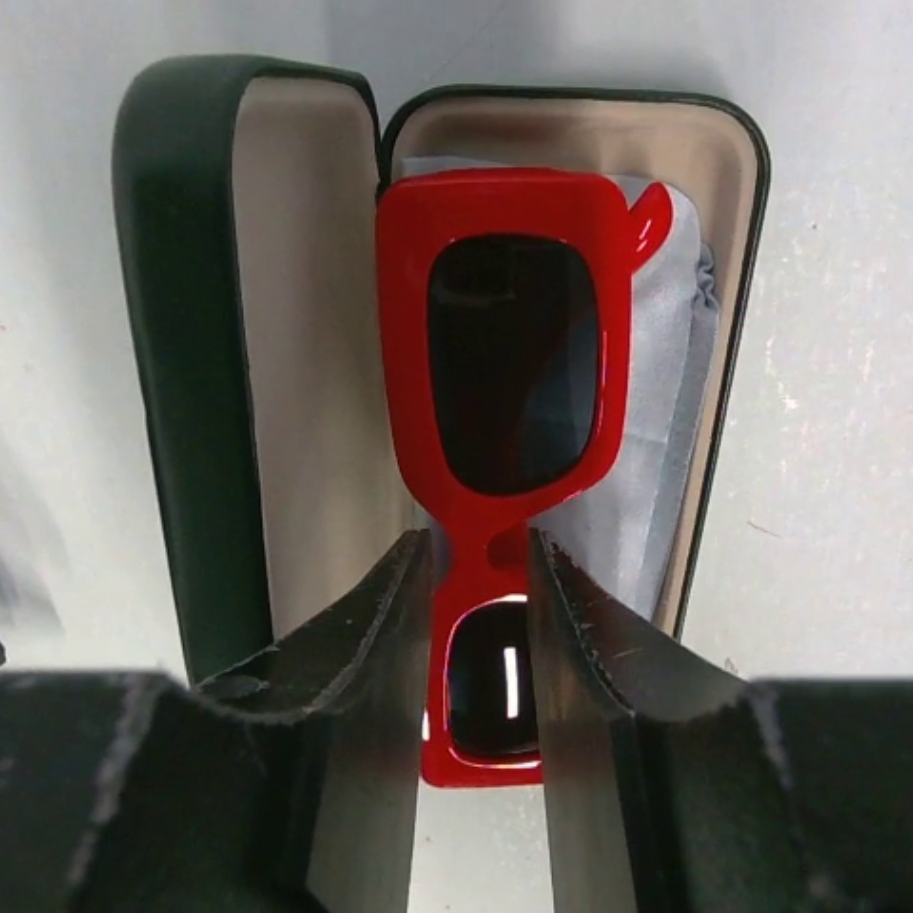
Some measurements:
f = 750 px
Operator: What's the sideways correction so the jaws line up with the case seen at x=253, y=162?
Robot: left 2.5 centimeters
